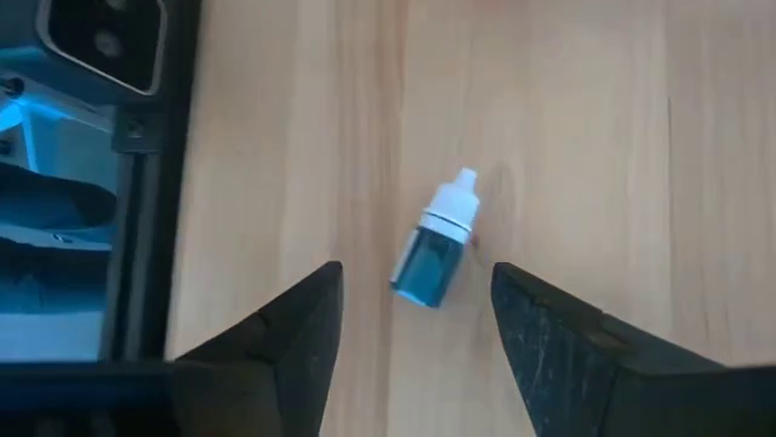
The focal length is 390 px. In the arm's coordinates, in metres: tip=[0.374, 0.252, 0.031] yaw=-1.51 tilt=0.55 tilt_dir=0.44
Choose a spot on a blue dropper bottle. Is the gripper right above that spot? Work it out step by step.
Blue dropper bottle: at (433, 256)
Going straight down, the gripper lands at: (432, 284)
Offset right in the image ≈ 0.000 m
Offset up in the image ≈ 0.008 m
Image right, in the arm's axes = (cos(yaw), sin(yaw)) = (cos(-1.51), sin(-1.51)) = (0.061, -0.998)
Image up, in the arm's axes = (-sin(yaw), cos(yaw)) = (0.998, 0.061)
Move = offset right × image right + offset up × image up = 0.000 × (0.061, -0.998) + 0.008 × (0.998, 0.061) = (0.008, 0.000) m
Target = tip + move = (0.374, 0.252) + (0.008, 0.000) = (0.382, 0.252) m
Distance to move = √(0.008² + 0.000²) = 0.008 m
Lined up (within 0.02 m)? 0.008 < 0.02, so yes
